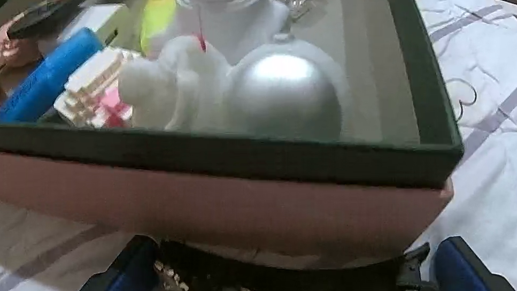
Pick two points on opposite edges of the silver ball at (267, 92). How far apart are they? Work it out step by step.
Physical size ≈ 3.1 cm
Opposite edges: (227, 90), (338, 98)
Apparent size = sqrt((338 - 227)^2 + (98 - 90)^2) = 111 px
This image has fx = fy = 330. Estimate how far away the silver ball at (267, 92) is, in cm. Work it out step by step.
Distance from the camera = focal length * physical size / apparent size = 330 * 3.1 / 111 = 9.2 cm
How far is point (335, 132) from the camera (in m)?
0.091
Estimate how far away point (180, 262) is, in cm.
9.4
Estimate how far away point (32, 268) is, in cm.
9.5
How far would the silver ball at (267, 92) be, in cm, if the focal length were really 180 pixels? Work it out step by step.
Distance from the camera = focal length * physical size / apparent size = 180 * 3.1 / 111 = 5.0 cm
